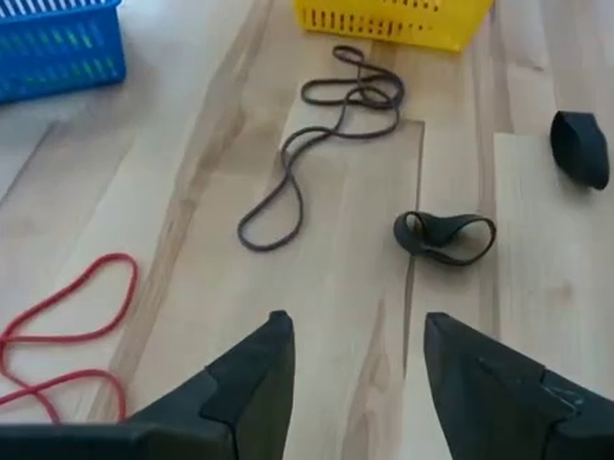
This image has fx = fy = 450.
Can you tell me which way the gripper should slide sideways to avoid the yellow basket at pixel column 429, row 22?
left
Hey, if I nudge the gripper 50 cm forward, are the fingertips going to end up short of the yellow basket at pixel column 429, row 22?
no
